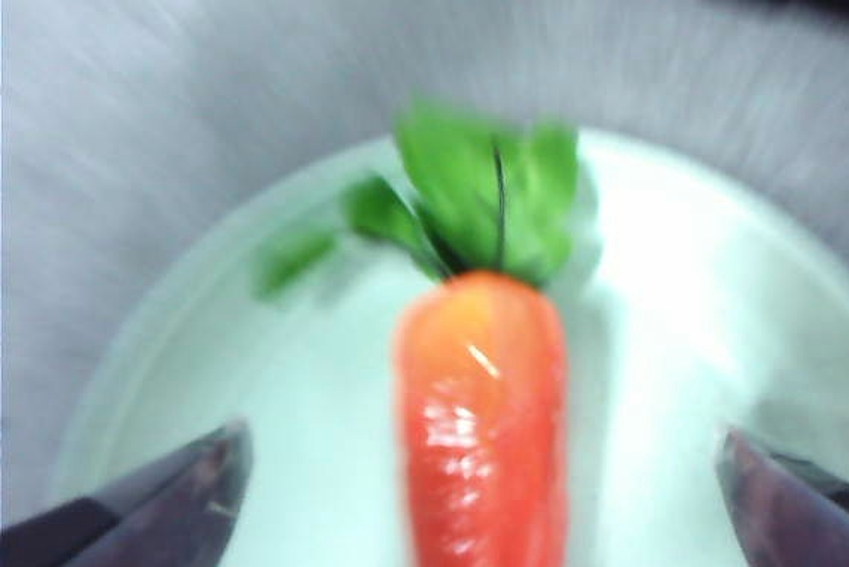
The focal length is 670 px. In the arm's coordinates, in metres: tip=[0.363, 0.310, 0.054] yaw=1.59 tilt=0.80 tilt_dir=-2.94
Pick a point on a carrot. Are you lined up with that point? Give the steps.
Carrot: pixel (483, 429)
Spot straight below the gripper: (487, 437)
Error right in the picture ≈ -0.001 m
Error up in the picture ≈ 0.001 m
Picture right, in the arm's axes = (cos(yaw), sin(yaw)) = (cos(1.59), sin(1.59)) = (-0.019, 1.000)
Picture up, in the arm's axes = (-sin(yaw), cos(yaw)) = (-1.000, -0.019)
Move = error right · picture right + error up · picture up = -0.001 · (-0.019, 1.000) + 0.001 · (-1.000, -0.019) = (-0.001, -0.001) m
Target = tip + move = (0.363, 0.310) + (-0.001, -0.001) = (0.362, 0.309) m
Distance to move = √((-0.001)² + (-0.001)²) = 0.001 m
Lined up (within 0.02 m)? 0.001 < 0.02, so yes
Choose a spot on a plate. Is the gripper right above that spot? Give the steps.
Plate: pixel (714, 371)
Spot straight below the gripper: (487, 437)
Error right in the picture ≈ 0.051 m
Error up in the picture ≈ 0.023 m
Picture right, in the arm's axes = (cos(yaw), sin(yaw)) = (cos(1.59), sin(1.59)) = (-0.019, 1.000)
Picture up, in the arm's axes = (-sin(yaw), cos(yaw)) = (-1.000, -0.019)
Move = error right · picture right + error up · picture up = 0.051 · (-0.019, 1.000) + 0.023 · (-1.000, -0.019) = (-0.024, 0.051) m
Target = tip + move = (0.363, 0.310) + (-0.024, 0.051) = (0.339, 0.361) m
Distance to move = √((-0.024)² + 0.051²) = 0.056 m
Lined up (within 0.02 m)? 0.056 ≥ 0.02, so no
